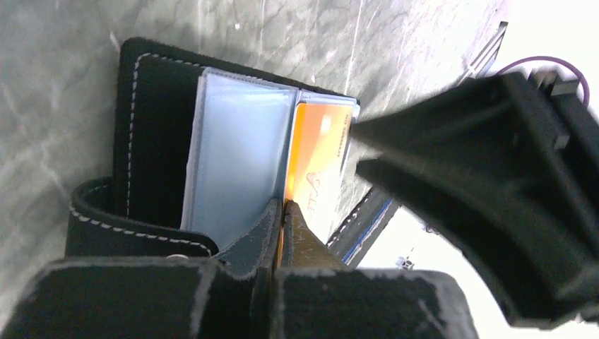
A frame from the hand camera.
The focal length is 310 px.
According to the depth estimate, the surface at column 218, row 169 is 10.3cm from the camera.
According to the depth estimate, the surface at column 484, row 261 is 15.3cm from the camera.
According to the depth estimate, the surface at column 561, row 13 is 50.7cm from the camera.
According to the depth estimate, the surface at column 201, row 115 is 9.2cm from the camera.
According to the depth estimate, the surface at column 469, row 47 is 41.4cm from the camera.
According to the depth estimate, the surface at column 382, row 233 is 43.1cm from the camera.
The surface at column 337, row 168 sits 18.3cm from the camera.
